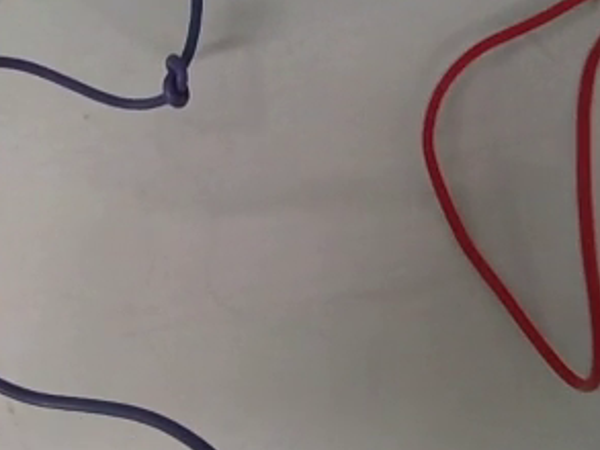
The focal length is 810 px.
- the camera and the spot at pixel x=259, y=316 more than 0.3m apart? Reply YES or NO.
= NO
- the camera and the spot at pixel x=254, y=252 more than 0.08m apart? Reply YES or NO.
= YES
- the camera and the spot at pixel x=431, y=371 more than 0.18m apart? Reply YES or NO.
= NO
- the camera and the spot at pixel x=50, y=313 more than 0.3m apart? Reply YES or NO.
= NO
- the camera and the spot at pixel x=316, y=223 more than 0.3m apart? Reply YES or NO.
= NO
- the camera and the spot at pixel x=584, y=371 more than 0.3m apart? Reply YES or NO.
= NO
